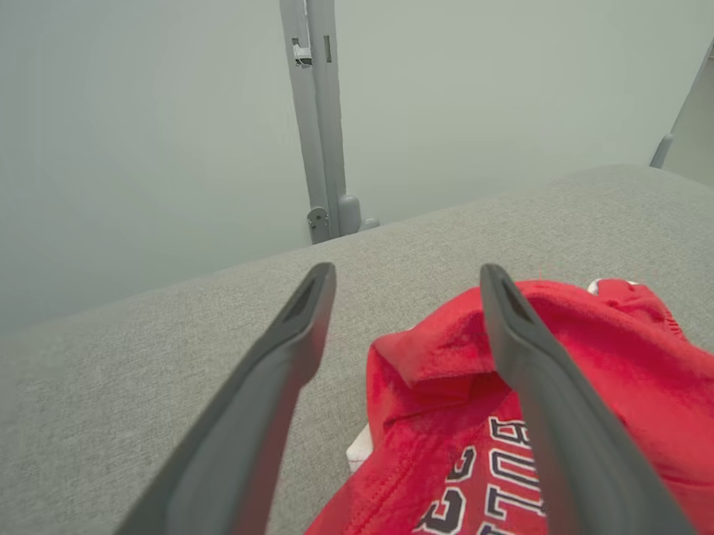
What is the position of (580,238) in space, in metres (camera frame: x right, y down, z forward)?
(0.214, -0.028, 0.324)

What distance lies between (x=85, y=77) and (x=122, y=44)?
0.05 meters

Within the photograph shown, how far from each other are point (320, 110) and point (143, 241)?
0.997ft

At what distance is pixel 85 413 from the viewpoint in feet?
0.70

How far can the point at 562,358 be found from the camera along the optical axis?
0.229 ft

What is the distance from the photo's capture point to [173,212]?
51.0 cm

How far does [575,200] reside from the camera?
0.38 metres

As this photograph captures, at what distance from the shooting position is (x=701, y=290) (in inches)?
10.40

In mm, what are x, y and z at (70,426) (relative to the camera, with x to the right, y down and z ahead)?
(-154, 86, 206)

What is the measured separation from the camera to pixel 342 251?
325mm

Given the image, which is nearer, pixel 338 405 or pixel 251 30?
pixel 338 405

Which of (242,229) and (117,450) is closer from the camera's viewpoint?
(117,450)

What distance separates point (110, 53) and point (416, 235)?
373 mm

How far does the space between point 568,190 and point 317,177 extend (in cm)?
35.6

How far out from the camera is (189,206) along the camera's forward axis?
1.688ft

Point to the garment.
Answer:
[692, 418]

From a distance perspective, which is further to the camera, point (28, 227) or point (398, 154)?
point (398, 154)

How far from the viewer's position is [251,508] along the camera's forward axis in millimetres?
64
